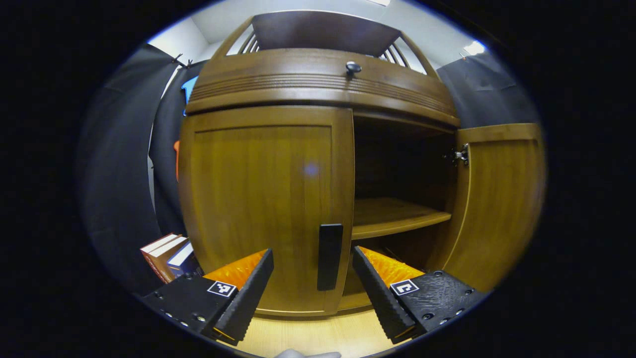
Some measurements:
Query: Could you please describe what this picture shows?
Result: A fisheye view shows a two-jawed gripper with black and orange fingers in front of a brown cabinet, with one door closed and the other open onto a shelf.
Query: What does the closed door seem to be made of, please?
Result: Brown wood, by its look
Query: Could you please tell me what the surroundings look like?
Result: It is an indoor space with dark curtain-like fabric on both sides and a pale ceiling above.
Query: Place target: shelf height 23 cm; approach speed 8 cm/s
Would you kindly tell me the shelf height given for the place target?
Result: The shelf height given is 23 cm.
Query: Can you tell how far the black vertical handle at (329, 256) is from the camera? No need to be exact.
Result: That's 201 mm.
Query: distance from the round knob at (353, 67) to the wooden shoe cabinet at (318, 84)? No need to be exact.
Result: I get 72 mm.
